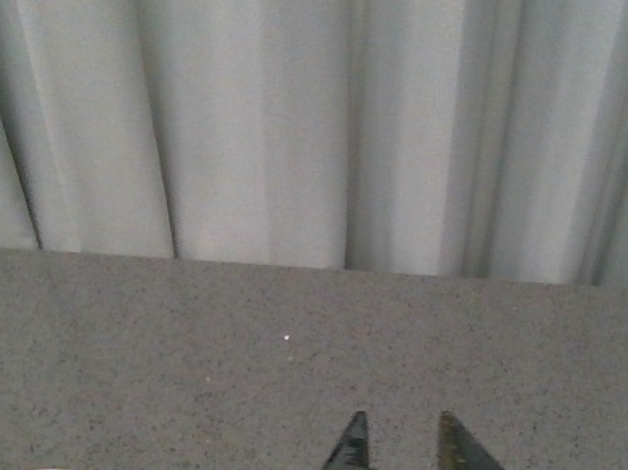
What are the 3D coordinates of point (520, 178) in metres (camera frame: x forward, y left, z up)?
(0.604, -0.198, 0.054)

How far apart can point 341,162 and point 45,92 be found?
0.851 ft

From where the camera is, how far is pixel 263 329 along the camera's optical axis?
543 millimetres

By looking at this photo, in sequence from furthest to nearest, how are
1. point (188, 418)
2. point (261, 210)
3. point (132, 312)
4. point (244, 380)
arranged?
point (261, 210) > point (132, 312) > point (244, 380) > point (188, 418)

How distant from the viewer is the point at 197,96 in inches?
22.16

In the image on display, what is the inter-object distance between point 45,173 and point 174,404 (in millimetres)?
288

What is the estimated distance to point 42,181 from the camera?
632 mm

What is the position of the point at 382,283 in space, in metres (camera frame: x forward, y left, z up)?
(0.607, -0.066, -0.047)

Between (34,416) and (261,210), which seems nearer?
(34,416)

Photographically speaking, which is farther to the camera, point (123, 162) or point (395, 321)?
point (123, 162)

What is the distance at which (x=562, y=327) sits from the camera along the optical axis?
542 mm

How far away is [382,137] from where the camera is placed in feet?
1.917

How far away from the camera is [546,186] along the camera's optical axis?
0.591m

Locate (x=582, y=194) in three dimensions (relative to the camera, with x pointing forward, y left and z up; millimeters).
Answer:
(580, -249, 37)

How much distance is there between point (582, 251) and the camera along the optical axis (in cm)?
61.9

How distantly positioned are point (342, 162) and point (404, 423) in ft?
0.815

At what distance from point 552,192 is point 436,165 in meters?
0.116

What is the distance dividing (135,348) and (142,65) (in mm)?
239

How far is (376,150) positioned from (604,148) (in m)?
0.205

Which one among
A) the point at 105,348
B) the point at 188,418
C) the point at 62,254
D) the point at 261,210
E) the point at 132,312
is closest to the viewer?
the point at 188,418

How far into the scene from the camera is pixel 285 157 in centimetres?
57.3

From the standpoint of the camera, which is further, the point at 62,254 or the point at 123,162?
the point at 62,254

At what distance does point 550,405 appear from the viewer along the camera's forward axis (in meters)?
0.458
